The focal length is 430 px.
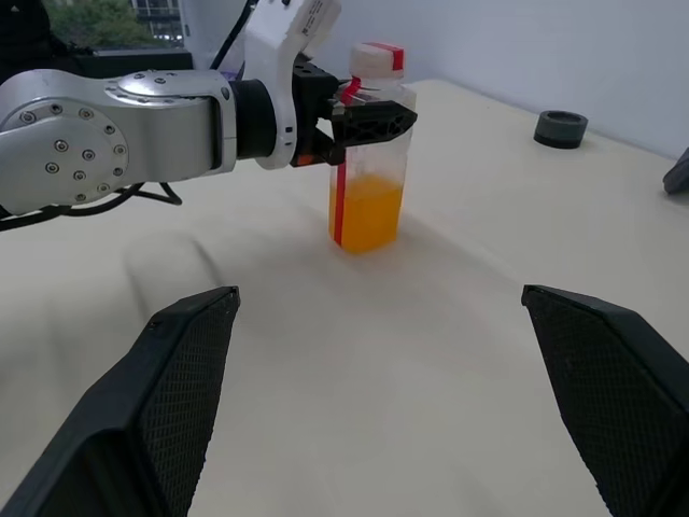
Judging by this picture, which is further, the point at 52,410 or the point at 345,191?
the point at 345,191

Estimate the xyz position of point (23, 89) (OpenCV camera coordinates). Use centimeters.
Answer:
(-15.6, -8.3, 20.6)

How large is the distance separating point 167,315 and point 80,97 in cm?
19.0

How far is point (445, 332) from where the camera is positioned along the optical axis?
0.950 ft

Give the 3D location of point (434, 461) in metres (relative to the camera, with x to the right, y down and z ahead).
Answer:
(0.048, 0.103, 0.213)

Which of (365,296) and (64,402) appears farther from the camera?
(365,296)

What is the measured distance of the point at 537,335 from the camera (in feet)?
0.318

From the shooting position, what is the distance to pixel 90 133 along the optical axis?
0.214m

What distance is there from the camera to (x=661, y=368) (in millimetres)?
62

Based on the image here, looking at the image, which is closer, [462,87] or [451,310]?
[451,310]

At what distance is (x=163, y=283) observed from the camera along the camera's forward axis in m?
0.325

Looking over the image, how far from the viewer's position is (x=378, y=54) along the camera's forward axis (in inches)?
11.38

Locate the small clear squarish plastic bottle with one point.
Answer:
[368,163]

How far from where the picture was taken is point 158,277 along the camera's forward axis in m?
0.332

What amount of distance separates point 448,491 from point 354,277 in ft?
0.562

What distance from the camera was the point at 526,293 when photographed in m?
0.101

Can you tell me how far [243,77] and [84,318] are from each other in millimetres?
200
